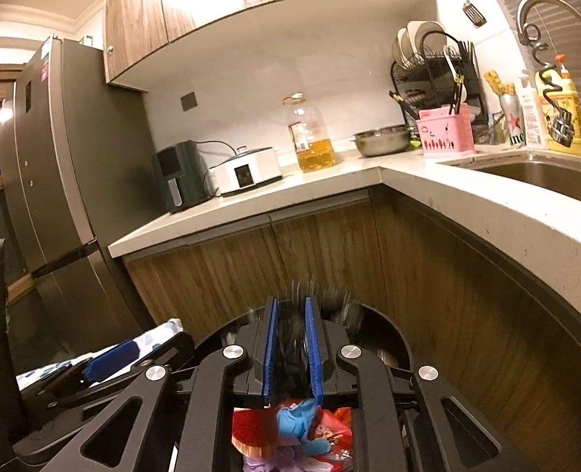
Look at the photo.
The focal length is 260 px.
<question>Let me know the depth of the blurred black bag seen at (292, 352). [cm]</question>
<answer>11.9cm</answer>
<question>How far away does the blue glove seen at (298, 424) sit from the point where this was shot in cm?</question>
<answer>28.3cm</answer>
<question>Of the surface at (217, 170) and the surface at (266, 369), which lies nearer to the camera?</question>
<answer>the surface at (266, 369)</answer>
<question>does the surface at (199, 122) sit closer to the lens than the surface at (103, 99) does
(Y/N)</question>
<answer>N</answer>
